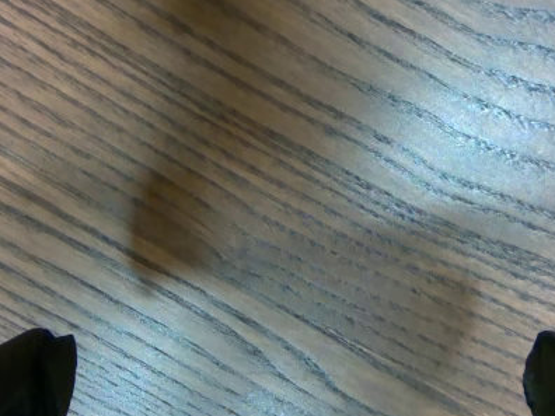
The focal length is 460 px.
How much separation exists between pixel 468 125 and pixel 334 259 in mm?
46

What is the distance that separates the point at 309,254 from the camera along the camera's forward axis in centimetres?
11.7

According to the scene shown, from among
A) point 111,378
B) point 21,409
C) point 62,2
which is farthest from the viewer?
point 111,378

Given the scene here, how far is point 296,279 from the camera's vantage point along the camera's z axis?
119 millimetres

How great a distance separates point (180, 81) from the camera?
0.109 meters

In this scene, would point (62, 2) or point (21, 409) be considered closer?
point (21, 409)

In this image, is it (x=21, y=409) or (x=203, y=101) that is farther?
(x=203, y=101)

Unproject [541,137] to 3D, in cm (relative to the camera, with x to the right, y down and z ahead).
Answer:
(6.3, -1.7, 10.7)

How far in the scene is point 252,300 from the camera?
121mm

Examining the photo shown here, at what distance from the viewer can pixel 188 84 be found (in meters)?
0.109

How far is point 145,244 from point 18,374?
0.045 m

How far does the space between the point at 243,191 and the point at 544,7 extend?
8.2cm

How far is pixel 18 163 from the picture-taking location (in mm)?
116

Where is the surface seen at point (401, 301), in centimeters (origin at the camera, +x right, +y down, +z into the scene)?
(3.2, 2.4, 11.9)

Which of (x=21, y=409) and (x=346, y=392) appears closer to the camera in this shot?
(x=21, y=409)

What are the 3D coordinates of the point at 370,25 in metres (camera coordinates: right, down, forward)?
(0.021, -0.042, 0.103)

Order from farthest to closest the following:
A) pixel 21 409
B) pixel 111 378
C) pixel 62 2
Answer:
pixel 111 378 → pixel 62 2 → pixel 21 409

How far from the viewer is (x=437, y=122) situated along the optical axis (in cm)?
10.8

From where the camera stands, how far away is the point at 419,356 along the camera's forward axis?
122 mm

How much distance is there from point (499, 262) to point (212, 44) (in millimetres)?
89

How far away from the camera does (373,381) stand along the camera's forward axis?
0.409 feet

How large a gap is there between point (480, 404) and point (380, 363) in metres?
0.030

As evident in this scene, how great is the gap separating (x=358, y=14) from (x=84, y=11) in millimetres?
64
